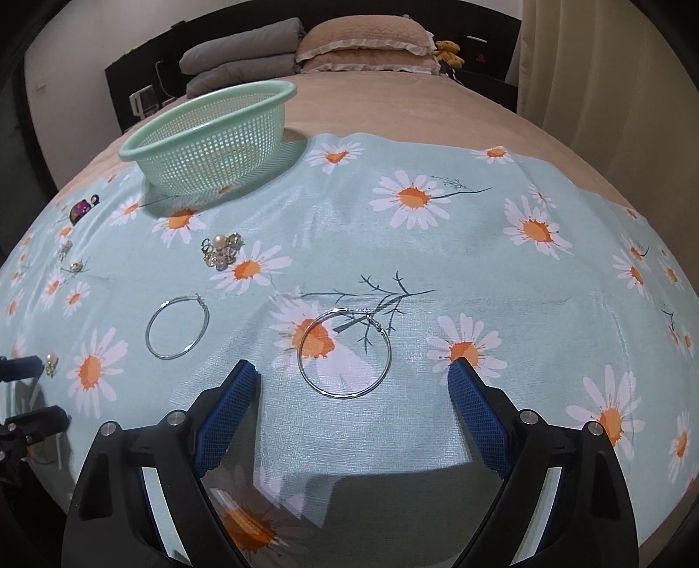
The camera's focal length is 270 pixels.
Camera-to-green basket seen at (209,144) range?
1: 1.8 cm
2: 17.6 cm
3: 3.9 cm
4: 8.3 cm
2
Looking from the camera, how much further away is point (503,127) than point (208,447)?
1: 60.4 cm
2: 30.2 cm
2
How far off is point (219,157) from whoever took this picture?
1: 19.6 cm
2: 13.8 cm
1
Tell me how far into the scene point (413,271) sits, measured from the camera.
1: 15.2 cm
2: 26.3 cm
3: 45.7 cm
1
